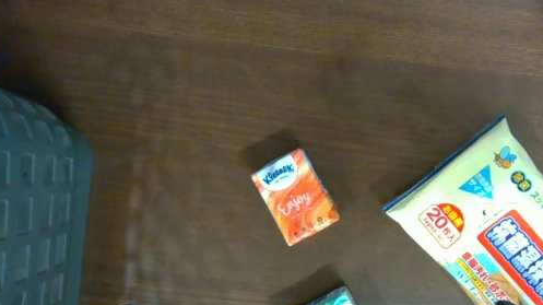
Question: Give the depth of the orange packet relative to the camera. I need it in millimetres. No need to be exact.
Answer: Looks like 321 mm.

Question: Let's figure out how wide the orange packet is. I need it in millimetres. No need to be exact.
Answer: Approximately 52 mm.

Question: How big is the orange packet along its longest side? I need it in millimetres. No need to be exact.
Answer: 74 mm.

